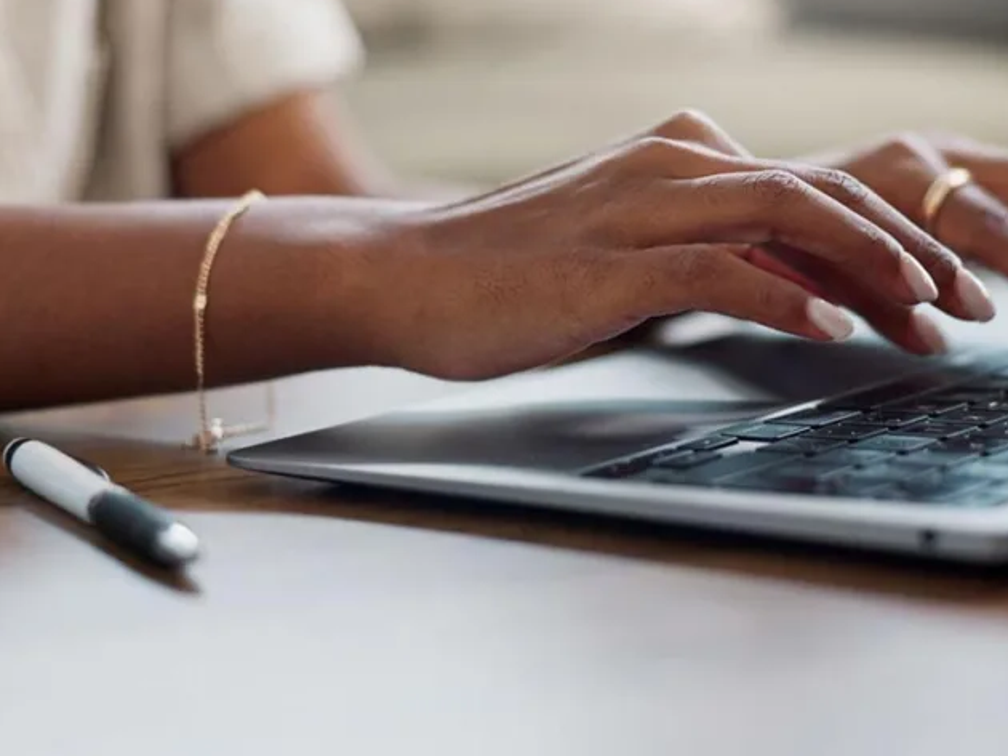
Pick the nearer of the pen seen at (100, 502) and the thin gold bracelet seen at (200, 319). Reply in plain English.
The pen seen at (100, 502) and the thin gold bracelet seen at (200, 319) differ in depth, and the closer of them is the pen.
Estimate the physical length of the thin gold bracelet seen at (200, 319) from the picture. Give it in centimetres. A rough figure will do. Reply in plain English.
Physically, the thin gold bracelet seen at (200, 319) is about 7 cm in length.
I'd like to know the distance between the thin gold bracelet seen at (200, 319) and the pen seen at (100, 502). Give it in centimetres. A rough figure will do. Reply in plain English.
Measured in 3D, the distance from the thin gold bracelet seen at (200, 319) to the pen seen at (100, 502) is 15 cm.
